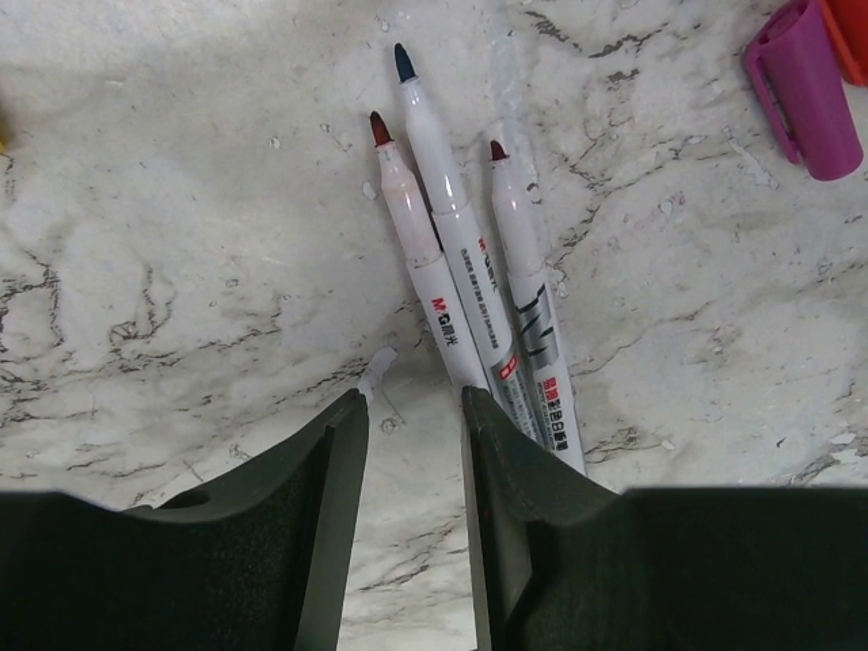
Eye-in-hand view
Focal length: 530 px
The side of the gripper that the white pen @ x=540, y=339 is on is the right.
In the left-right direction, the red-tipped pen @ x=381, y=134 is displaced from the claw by 0.005 meters left.
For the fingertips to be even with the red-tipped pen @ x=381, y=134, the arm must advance 0.028 meters.
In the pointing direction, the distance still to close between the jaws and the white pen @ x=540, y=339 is 0.009 meters.
